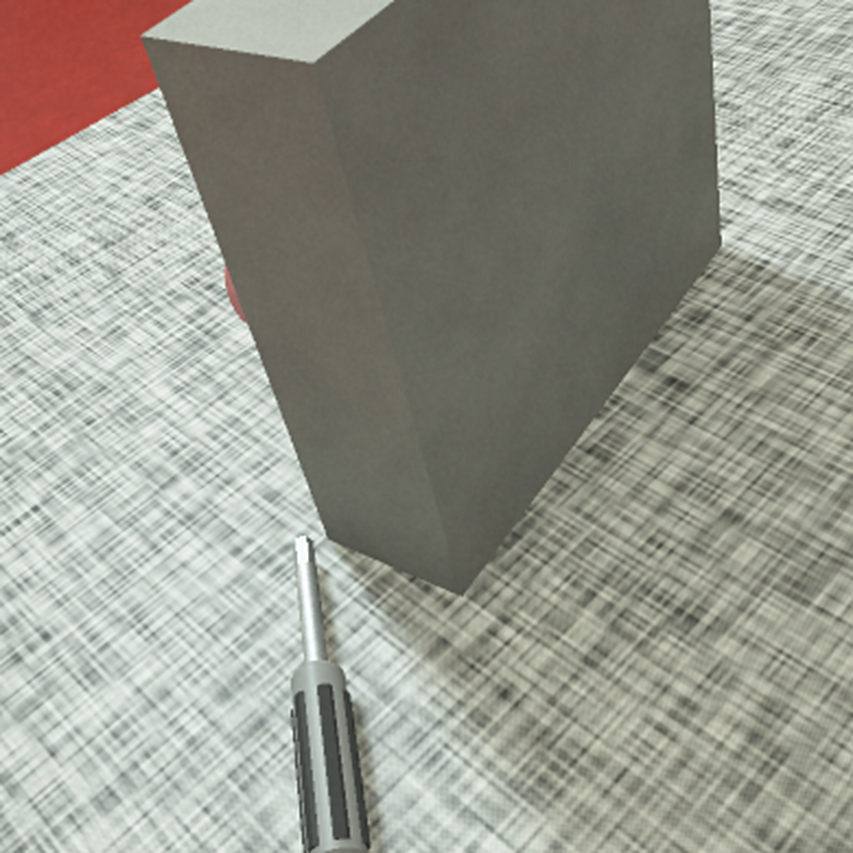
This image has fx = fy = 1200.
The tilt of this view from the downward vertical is 47 degrees.
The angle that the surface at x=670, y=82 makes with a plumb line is 0 degrees.
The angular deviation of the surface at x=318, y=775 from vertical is 82 degrees.
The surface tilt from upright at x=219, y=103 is 0 degrees.
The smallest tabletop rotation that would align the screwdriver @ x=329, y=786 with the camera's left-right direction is 80 degrees.
